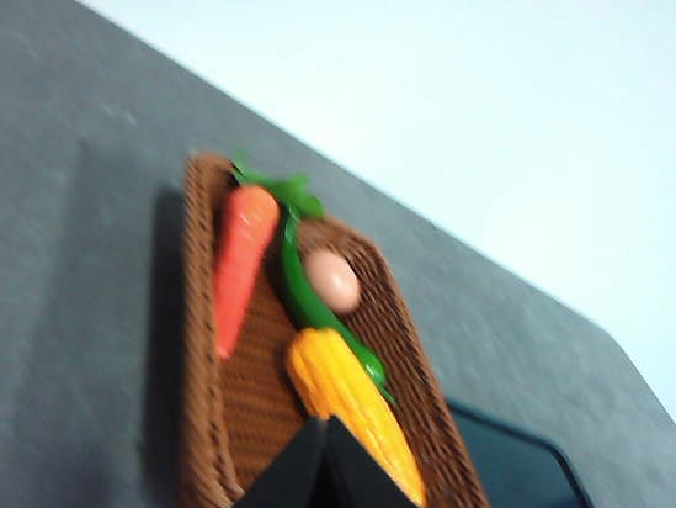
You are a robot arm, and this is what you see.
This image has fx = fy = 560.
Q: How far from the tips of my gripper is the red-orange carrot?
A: Around 10.4 inches.
